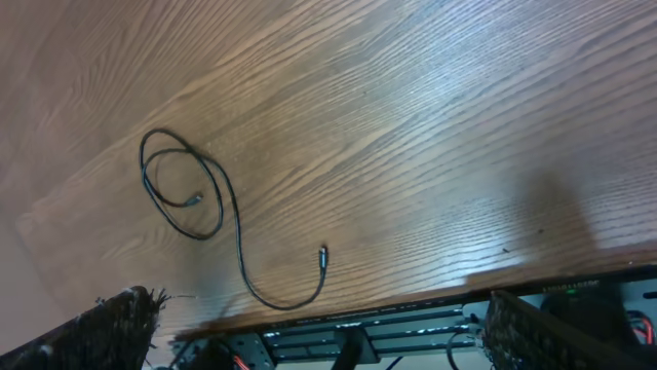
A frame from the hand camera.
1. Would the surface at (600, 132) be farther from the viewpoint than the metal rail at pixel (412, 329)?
Nope.
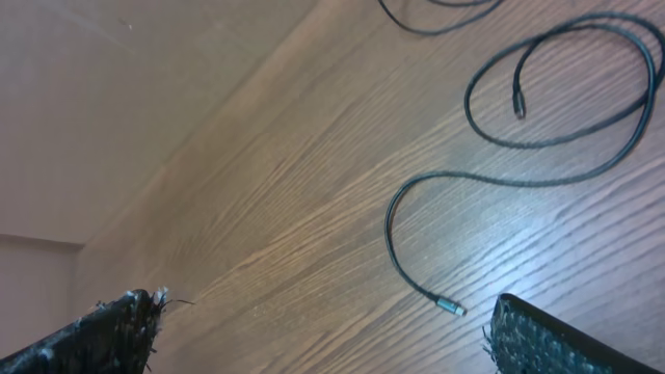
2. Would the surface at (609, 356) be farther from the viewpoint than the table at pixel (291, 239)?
Nope.
